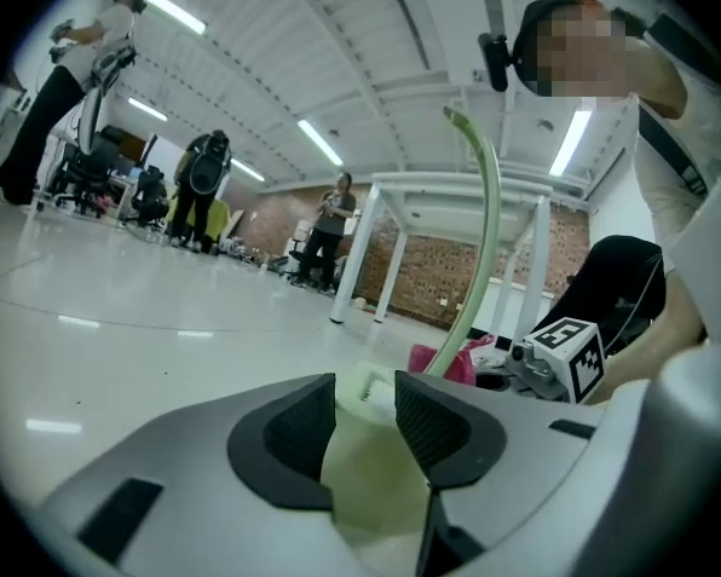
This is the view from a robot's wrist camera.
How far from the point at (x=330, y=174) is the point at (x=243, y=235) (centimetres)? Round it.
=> Roughly 360 centimetres.
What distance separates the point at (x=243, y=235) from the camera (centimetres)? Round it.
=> 549 centimetres, roughly.
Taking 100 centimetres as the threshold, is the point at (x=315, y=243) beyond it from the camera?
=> yes
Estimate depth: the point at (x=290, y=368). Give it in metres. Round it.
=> The depth is 0.32 metres.
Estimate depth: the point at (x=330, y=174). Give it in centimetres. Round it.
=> I'd say 422 centimetres.
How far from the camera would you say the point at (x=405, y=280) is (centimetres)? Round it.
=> Depth: 295 centimetres.
